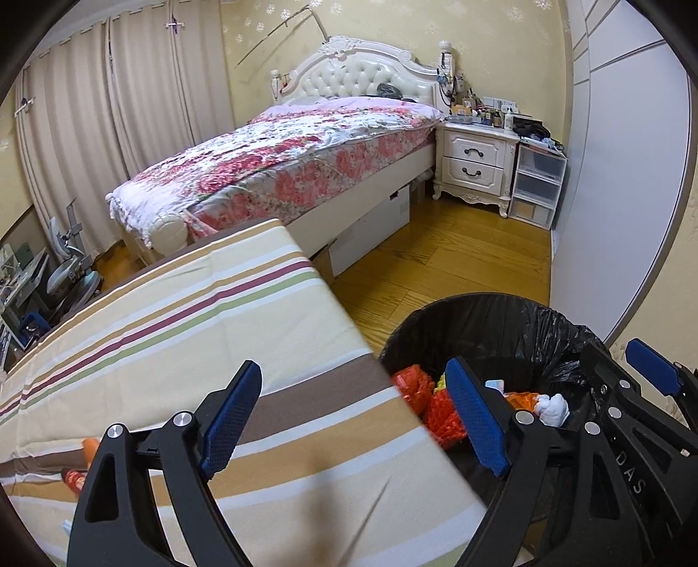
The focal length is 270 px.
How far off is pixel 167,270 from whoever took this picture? 29.6 cm
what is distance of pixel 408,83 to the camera 154.7 cm
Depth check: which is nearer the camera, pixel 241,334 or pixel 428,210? pixel 241,334
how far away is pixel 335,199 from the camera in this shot 94.8 cm
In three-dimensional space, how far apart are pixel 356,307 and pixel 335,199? 43.5 cm
